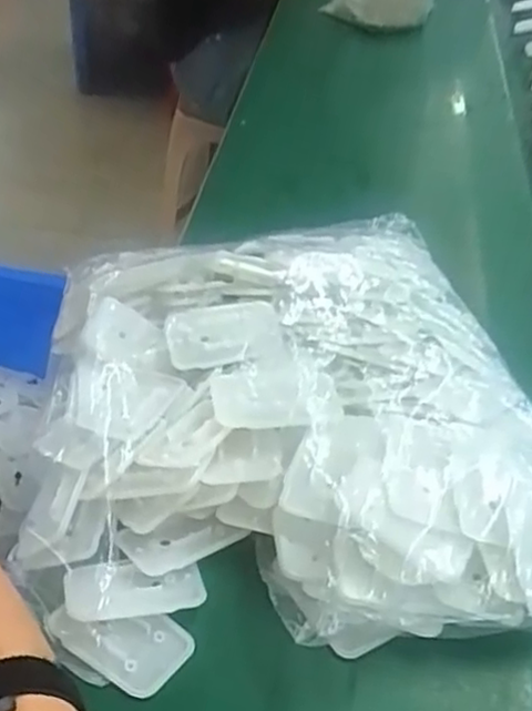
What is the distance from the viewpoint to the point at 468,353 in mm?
465

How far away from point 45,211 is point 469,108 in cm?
133.7

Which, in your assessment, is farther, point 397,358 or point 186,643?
point 397,358

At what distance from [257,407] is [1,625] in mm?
172

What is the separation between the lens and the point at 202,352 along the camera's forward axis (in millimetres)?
462

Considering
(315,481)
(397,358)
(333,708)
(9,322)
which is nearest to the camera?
(333,708)

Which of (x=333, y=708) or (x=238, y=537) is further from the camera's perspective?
(x=238, y=537)

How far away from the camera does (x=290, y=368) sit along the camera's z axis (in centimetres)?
42.9

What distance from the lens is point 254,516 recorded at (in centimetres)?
38.7

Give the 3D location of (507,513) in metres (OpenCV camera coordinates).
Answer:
(0.112, 0.075, 0.360)

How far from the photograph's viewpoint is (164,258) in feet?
1.733

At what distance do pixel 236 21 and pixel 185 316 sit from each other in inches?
38.90

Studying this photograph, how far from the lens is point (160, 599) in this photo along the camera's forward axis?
362 mm

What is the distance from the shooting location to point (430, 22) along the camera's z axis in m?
1.015

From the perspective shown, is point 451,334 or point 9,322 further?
point 9,322

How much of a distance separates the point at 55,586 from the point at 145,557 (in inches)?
1.89

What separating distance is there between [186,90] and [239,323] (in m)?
1.115

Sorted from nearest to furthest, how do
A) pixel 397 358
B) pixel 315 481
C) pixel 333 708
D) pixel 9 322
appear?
pixel 333 708
pixel 315 481
pixel 397 358
pixel 9 322

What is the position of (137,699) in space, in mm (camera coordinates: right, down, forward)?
(-58, 159, 328)

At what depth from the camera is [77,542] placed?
38.2 centimetres

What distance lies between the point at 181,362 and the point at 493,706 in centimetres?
25.0

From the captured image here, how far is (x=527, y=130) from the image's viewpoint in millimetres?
812

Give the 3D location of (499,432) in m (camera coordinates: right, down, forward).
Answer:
(0.121, 0.042, 0.411)
